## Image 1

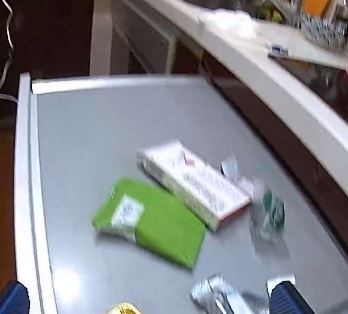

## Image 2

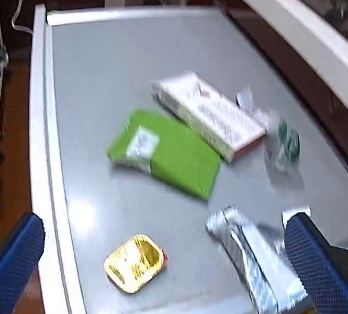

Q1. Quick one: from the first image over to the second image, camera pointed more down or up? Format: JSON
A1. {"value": "down"}

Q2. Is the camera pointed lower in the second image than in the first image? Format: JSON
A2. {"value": "yes"}

